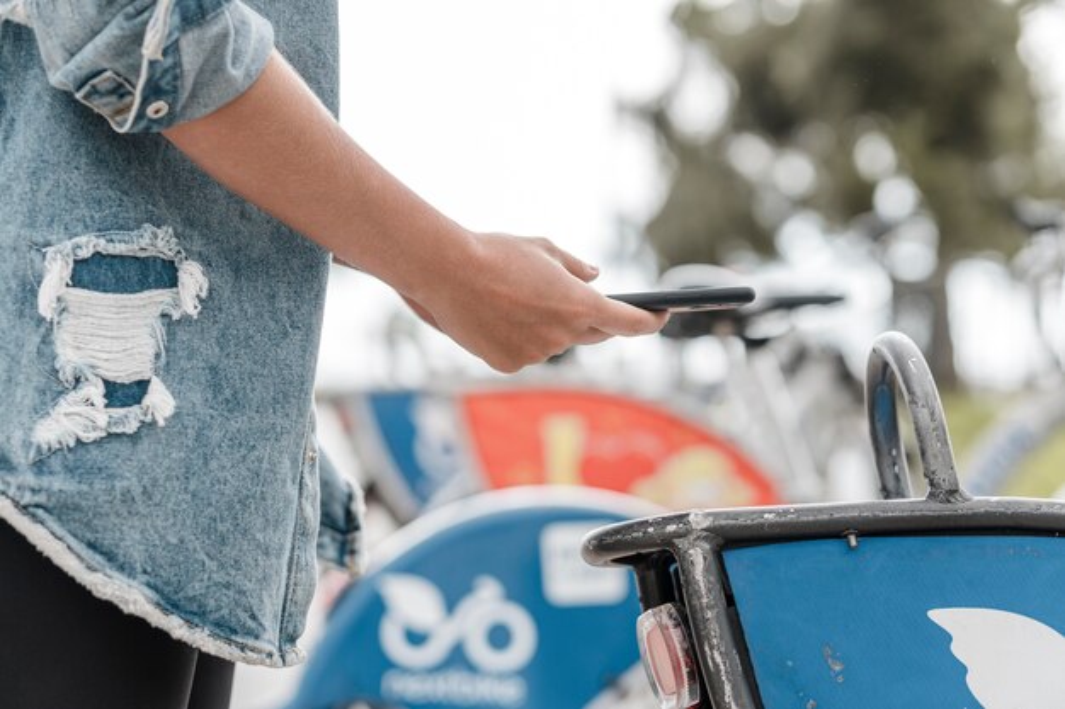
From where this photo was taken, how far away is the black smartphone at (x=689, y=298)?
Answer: 144.2 centimeters
